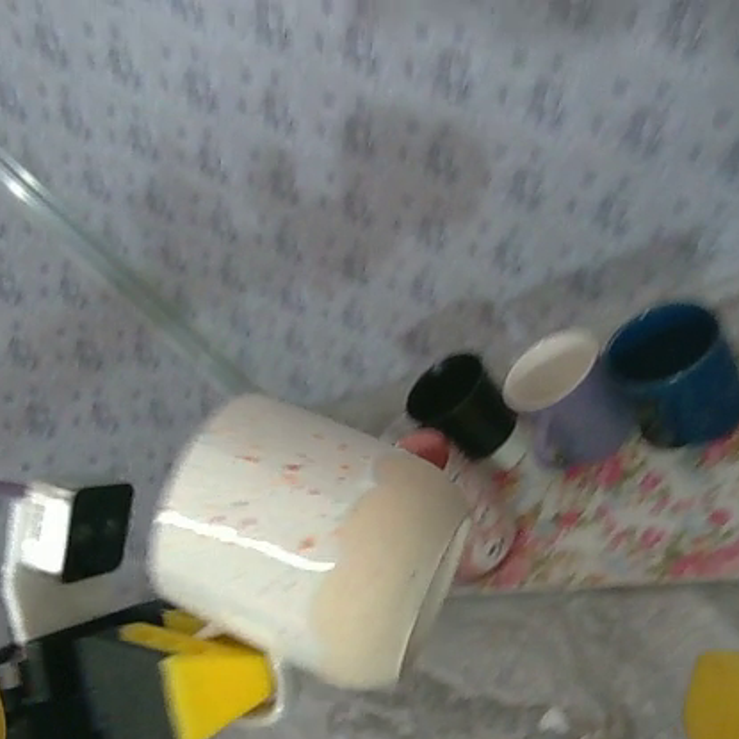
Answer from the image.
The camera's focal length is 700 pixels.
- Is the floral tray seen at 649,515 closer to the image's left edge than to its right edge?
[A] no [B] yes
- A
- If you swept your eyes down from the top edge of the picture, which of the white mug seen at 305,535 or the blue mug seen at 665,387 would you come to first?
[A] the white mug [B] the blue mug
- B
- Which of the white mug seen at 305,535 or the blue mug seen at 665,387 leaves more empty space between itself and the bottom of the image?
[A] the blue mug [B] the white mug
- A
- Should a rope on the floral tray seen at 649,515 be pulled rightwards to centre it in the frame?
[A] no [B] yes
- A
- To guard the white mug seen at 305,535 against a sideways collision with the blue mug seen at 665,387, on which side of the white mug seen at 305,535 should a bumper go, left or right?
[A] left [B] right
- B
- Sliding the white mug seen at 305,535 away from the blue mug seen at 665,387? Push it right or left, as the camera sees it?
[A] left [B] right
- A
